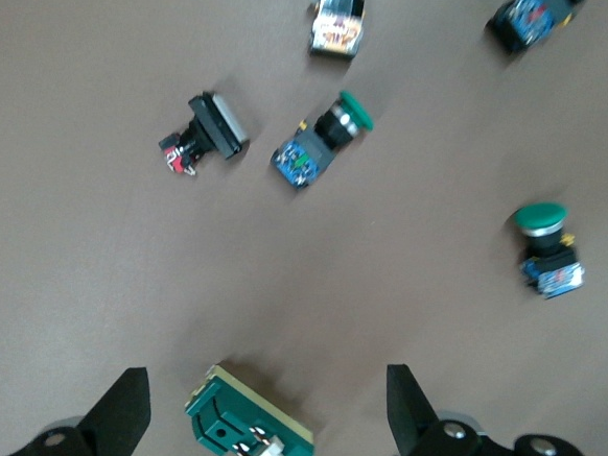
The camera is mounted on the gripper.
distance camera to the switch seen at (250, 429) (millimeters) ... 347
the point at (326, 253) depth value (millimeters) ... 354
camera-to-point at (275, 86) distance (millimeters) ... 318
estimated depth of the point at (380, 189) (millimeters) ... 343
Distance (the point at (446, 200), the switch seen at (250, 429)) (millimeters) ... 260
the point at (68, 171) z-depth (millimeters) ... 325
the point at (327, 304) z-depth (millimeters) ... 366
